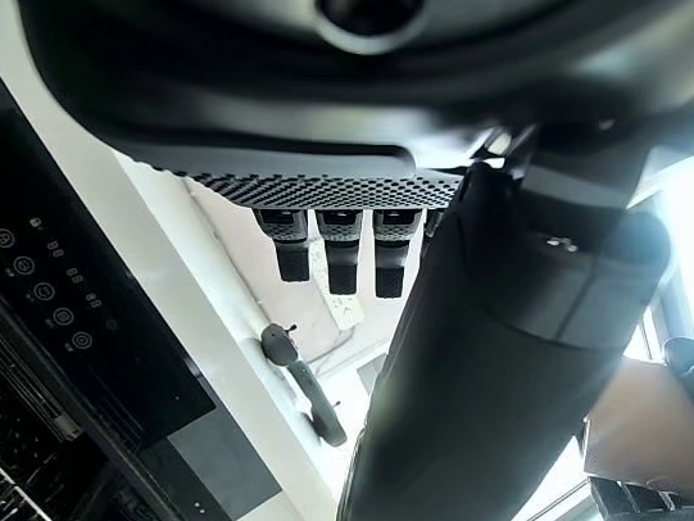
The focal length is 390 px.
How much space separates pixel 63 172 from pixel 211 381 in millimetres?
198

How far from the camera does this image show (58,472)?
0.361m

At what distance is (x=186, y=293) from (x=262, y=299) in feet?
1.793

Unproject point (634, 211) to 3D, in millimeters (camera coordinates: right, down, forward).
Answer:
(45, -8, 59)

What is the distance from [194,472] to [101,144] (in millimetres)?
305

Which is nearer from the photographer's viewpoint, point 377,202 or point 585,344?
point 585,344

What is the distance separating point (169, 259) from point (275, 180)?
11.42 inches

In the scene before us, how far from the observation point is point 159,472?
0.374 meters

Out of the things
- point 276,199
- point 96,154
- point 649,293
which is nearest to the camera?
point 649,293

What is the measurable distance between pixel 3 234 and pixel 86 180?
0.284 ft

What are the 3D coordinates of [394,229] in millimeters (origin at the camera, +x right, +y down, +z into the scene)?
(17, -11, 138)

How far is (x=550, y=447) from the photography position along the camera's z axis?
0.221 ft

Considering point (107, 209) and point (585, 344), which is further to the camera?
point (107, 209)

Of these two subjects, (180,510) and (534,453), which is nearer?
(534,453)

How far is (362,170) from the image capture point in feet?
0.227

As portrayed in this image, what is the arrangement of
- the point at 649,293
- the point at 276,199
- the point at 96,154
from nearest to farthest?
the point at 649,293 < the point at 276,199 < the point at 96,154

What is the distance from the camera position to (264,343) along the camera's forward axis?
495 mm

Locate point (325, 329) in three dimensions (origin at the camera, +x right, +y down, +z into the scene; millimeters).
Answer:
(-52, 164, 925)

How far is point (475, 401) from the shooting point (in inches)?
2.55

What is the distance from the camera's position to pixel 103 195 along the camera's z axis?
12.60 inches

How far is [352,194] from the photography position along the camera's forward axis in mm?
95

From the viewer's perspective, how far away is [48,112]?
1.012 feet

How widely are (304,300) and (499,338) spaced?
0.858m
